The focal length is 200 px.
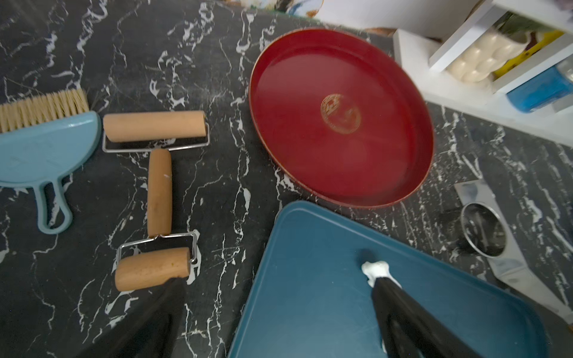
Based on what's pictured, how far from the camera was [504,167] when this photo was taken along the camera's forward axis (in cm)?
36.9

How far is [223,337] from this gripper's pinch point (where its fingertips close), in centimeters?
15.9

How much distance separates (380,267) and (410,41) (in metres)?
0.436

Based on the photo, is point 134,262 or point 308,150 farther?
point 308,150

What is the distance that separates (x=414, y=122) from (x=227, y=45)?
1.123 ft

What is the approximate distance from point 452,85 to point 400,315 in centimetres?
48.5

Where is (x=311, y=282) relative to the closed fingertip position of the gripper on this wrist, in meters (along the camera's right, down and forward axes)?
(0.037, 0.067, 0.139)

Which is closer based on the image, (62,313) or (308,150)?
(62,313)

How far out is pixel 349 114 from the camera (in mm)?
331

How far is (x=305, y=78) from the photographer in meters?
0.338

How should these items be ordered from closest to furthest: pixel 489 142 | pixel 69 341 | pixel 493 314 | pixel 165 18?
pixel 69 341 → pixel 493 314 → pixel 165 18 → pixel 489 142

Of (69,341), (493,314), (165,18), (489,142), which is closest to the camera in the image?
(69,341)

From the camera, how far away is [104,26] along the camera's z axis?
29.3 cm

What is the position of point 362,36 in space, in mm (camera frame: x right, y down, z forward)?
(171, -270, 416)

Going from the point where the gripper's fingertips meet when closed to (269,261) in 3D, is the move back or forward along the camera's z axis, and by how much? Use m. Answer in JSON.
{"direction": "forward", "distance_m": 0.137}

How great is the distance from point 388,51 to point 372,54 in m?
0.077

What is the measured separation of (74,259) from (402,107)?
0.497m

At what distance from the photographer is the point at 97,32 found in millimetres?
287

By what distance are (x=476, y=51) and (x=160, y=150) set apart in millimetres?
540

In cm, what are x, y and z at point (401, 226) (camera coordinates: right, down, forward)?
(17.2, 7.0, 28.5)

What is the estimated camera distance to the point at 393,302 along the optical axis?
0.271 feet

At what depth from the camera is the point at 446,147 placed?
1.170 ft

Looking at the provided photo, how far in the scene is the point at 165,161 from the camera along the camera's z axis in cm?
23.2

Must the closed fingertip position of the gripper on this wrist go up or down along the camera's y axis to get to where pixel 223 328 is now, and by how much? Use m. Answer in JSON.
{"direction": "down", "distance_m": 0.097}

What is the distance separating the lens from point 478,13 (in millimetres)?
317

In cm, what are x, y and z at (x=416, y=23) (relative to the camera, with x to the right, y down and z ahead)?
(29.7, -31.0, 43.6)

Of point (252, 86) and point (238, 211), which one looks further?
point (252, 86)
